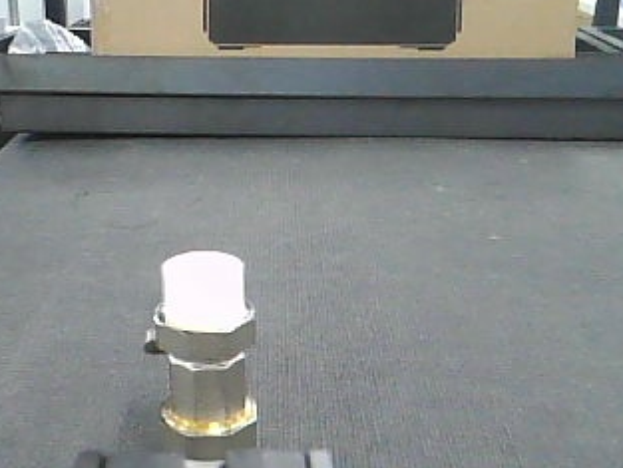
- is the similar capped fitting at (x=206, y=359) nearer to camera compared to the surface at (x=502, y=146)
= Yep
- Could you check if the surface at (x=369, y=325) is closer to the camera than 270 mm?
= Nope
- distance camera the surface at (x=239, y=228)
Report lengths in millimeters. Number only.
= 703
